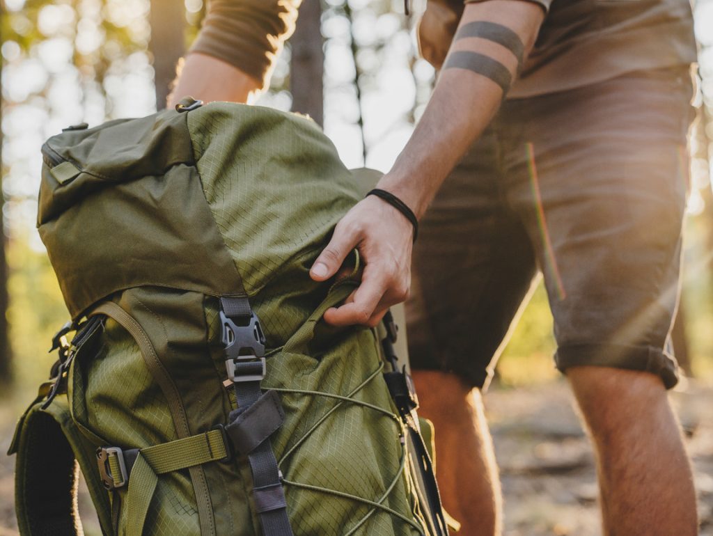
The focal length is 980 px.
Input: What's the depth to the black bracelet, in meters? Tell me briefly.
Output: Relative to the camera, the black bracelet sits at a depth of 1.022 m.
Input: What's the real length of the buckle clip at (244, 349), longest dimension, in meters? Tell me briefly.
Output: The estimated length of the buckle clip at (244, 349) is 0.071 m.
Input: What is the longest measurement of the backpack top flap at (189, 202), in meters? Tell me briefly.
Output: The overall length of the backpack top flap at (189, 202) works out to 0.344 m.
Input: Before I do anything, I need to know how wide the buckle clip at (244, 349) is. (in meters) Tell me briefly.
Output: The buckle clip at (244, 349) measures 0.038 m across.
